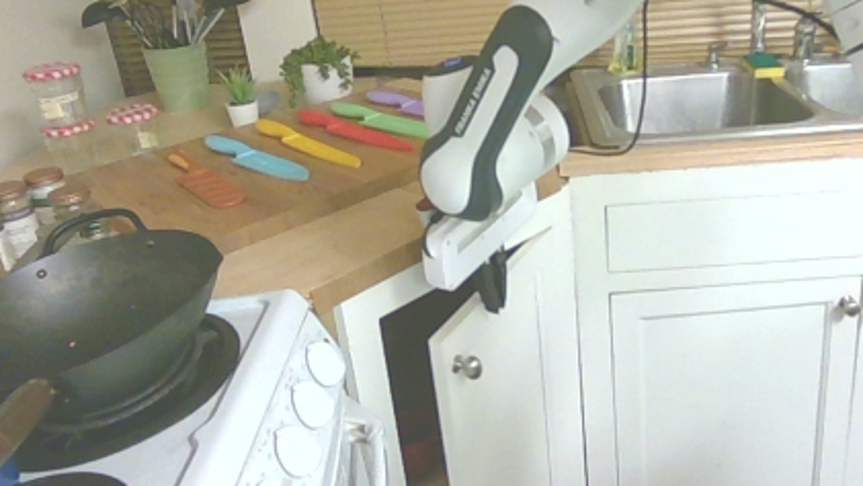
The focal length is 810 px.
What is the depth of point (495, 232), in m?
1.030
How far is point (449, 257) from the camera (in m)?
0.963
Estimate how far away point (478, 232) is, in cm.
100.5
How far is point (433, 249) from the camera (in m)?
0.953
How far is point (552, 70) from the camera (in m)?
0.736
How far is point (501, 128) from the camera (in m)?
0.767
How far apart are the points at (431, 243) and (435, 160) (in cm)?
15.9
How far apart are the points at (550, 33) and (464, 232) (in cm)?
34.1
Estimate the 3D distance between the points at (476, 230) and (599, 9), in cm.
38.3
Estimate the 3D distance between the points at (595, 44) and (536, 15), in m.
0.064
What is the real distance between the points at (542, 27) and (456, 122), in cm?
14.0
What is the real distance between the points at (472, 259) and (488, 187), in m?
0.212
